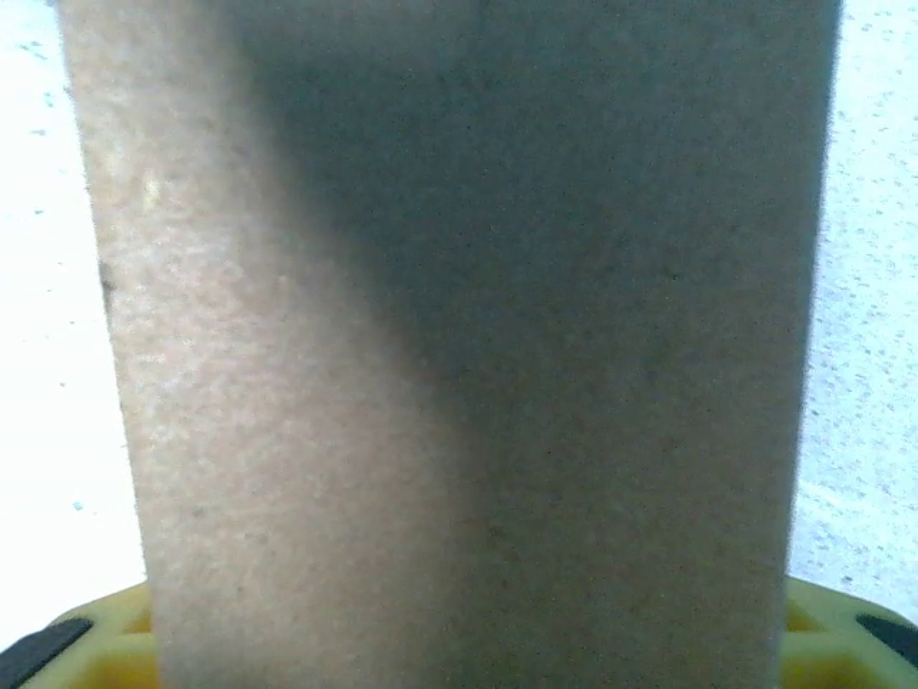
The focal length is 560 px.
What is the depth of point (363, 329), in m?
0.04
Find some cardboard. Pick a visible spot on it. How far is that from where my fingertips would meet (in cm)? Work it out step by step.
Where the fingertips would meet: pixel (469, 559), depth: about 9.3 cm
Cardboard: pixel (461, 266), depth: about 4.3 cm
Forward = object depth - fingertip depth = 4.3 - 9.3 = -5.0 cm
Right of the fingertips: about -0.1 cm
Down from the fingertips: about -4.1 cm
Total distance = sqrt(forward^2 + right^2 + down^2) = sqrt((-5.0)^2 + (-0.1)^2 + (-4.1)^2) = 6.5 cm
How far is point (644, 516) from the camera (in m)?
0.05
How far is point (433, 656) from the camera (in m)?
0.05
